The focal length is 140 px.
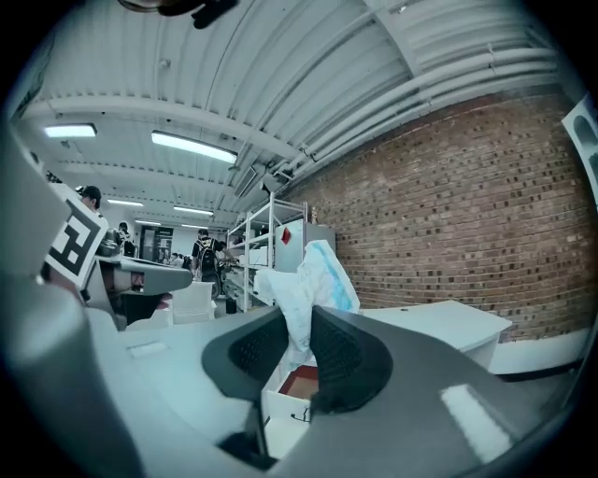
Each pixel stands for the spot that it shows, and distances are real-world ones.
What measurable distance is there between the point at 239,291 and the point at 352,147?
9.686ft

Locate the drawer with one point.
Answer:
[288, 393]

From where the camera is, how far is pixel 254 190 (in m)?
2.88

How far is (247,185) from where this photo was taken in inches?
100.78

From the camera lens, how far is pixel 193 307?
1.10 m

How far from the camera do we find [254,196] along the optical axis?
3.18 meters

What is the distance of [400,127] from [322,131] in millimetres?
993

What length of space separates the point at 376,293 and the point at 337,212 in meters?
1.00

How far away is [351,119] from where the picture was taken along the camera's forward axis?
1125 mm

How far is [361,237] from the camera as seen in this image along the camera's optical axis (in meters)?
1.42

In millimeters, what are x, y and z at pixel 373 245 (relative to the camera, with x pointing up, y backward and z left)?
(-98, -1307, -712)

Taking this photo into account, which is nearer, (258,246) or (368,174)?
(368,174)

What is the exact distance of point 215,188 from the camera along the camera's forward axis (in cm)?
298.0

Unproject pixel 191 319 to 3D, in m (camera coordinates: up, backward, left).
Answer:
(-0.821, -1.044, 1.065)

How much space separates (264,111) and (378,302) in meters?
2.45

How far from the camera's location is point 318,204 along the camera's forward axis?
196.4 centimetres

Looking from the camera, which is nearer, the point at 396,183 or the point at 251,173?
the point at 396,183

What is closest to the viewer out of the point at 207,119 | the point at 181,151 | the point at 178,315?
the point at 178,315
